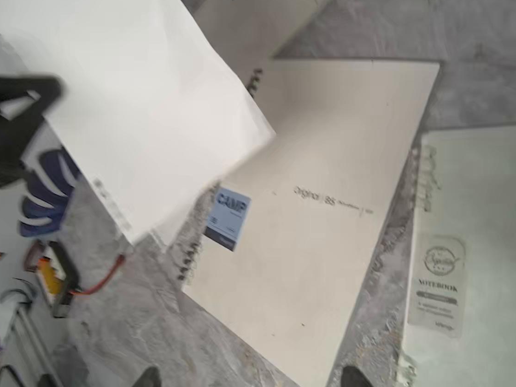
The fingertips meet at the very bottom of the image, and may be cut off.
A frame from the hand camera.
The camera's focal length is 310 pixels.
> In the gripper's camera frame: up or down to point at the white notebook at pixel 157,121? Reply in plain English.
Judging by the wrist camera, the tool tip reaches alignment with the white notebook at pixel 157,121 by moving up.
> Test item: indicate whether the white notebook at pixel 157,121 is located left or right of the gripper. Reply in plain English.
To reach the white notebook at pixel 157,121, the hand has to go left.
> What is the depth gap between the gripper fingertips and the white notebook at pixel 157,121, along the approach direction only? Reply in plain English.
Depth-wise, along the approach, the white notebook at pixel 157,121 lies in front of the fingers by 17.4 cm.
